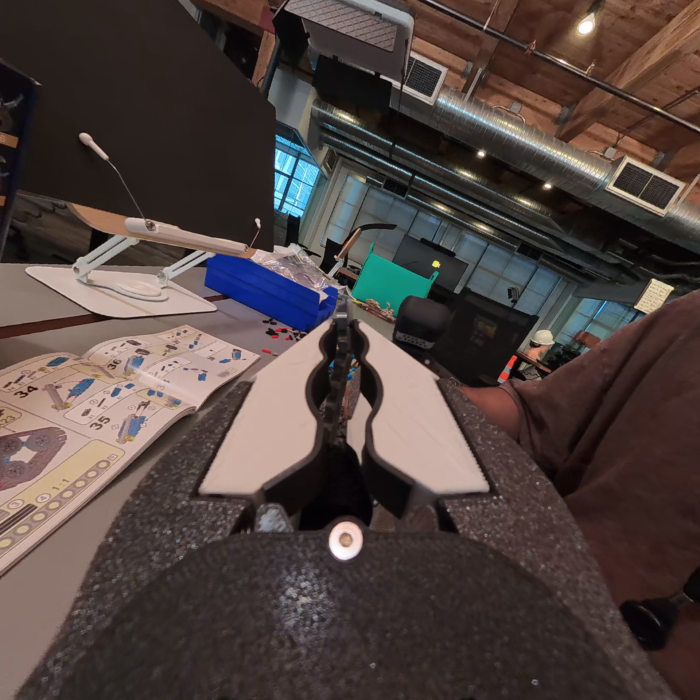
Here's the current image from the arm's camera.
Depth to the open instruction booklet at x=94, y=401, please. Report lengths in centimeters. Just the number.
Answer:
23.8
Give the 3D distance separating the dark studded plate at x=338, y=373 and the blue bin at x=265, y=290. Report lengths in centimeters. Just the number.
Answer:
58.2
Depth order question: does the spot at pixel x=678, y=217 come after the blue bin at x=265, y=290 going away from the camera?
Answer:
yes
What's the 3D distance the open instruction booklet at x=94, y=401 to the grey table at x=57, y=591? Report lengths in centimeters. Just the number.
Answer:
13.5
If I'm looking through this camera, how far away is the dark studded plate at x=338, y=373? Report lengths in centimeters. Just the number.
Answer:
13.9
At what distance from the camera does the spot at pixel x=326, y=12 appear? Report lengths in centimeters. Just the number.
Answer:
60.5
